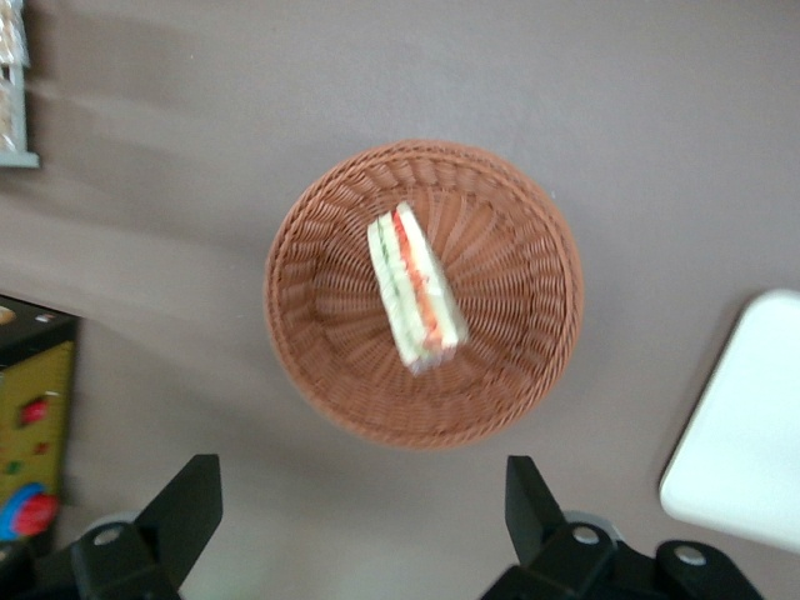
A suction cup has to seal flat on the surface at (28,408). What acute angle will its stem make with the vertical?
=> 89°
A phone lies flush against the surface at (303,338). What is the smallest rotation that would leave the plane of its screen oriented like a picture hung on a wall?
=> 33°
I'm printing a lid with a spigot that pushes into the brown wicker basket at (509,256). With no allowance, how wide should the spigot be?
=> 27.5 cm
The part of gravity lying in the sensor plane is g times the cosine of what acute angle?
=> 76°
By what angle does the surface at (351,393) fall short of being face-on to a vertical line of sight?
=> 52°
